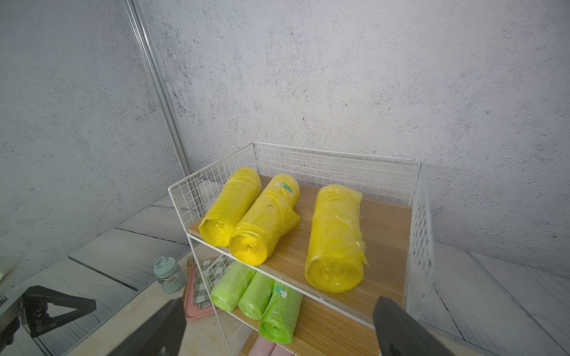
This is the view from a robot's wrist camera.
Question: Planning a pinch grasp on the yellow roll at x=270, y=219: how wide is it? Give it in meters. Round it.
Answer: Approx. 0.05m.

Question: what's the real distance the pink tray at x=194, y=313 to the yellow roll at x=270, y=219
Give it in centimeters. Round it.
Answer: Approx. 55cm.

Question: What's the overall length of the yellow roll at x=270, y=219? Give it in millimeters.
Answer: Approx. 133mm.

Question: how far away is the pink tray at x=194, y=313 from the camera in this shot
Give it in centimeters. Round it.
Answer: Approx. 61cm.

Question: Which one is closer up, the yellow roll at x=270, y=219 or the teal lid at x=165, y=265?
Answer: The yellow roll.

